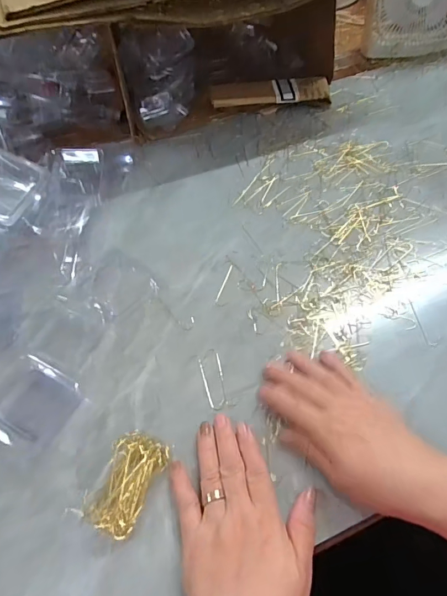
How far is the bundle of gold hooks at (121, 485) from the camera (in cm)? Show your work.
Opposite edges: (151, 436), (100, 531)
True span ≈ 8.9 cm
Span in pixels = √((151 − 100)² + (531 − 436)²) = 108 px
Focal length ≈ 410 px
Distance from the camera = focal length × true span / span in pixels = 410 × 8.9 / 108 = 33.8 cm
